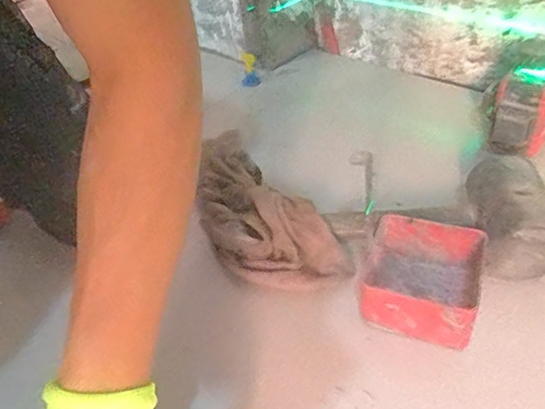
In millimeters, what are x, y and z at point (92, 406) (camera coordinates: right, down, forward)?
(-104, 117, 277)

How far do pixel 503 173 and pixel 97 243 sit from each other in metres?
0.405

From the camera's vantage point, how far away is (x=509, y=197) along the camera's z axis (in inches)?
18.69

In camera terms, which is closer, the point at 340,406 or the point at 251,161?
the point at 340,406

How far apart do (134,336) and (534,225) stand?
36.2cm

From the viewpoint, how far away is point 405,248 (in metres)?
0.512

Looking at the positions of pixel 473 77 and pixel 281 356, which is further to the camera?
pixel 473 77

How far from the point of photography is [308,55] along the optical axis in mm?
920

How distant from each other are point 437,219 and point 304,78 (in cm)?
47.8

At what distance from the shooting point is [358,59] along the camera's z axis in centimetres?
88.3

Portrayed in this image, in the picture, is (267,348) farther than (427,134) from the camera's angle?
No

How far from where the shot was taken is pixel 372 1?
79.7 cm

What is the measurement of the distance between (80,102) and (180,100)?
0.845 feet

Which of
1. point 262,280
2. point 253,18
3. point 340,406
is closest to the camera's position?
point 340,406

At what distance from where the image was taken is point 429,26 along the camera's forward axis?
2.476 ft

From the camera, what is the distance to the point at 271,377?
17.32 inches

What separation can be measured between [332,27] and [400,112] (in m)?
0.213

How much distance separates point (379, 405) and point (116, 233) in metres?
0.270

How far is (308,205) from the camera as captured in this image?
0.535 metres

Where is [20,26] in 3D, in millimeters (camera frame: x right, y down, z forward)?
(-235, -167, 444)

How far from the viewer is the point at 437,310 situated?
1.349 ft

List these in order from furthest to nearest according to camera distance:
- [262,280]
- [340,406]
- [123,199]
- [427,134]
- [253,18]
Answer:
[253,18]
[427,134]
[262,280]
[340,406]
[123,199]

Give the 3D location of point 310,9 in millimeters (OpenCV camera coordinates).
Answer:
(69, -354, 873)
